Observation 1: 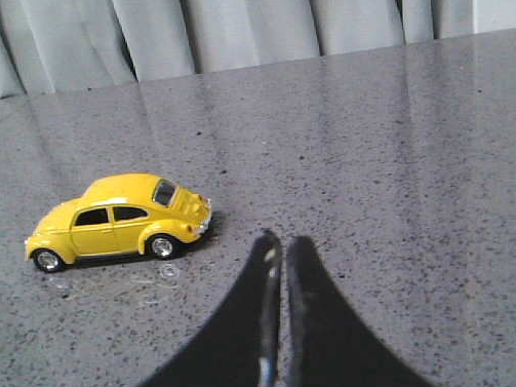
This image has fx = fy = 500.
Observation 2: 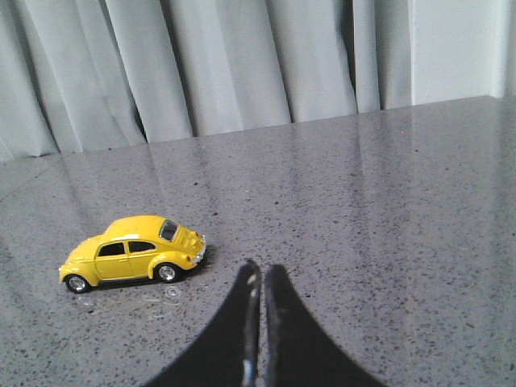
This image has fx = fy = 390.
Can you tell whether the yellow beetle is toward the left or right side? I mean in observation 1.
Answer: left
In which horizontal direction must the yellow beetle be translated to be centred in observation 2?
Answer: right
